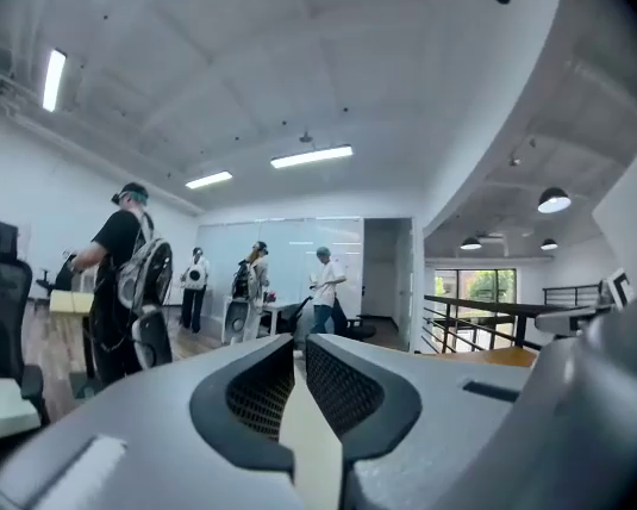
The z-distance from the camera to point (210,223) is four hundred twenty-four centimetres.
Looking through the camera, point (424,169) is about two hundred seventy-three centimetres away.
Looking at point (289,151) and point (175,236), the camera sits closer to point (289,151).
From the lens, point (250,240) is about three hundred seventy-eight centimetres away.
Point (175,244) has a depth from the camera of three hundred seventy-five centimetres.
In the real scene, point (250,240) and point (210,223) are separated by one hundred fifty-four centimetres, point to point.
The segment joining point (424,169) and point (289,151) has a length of two hundred forty-eight centimetres.
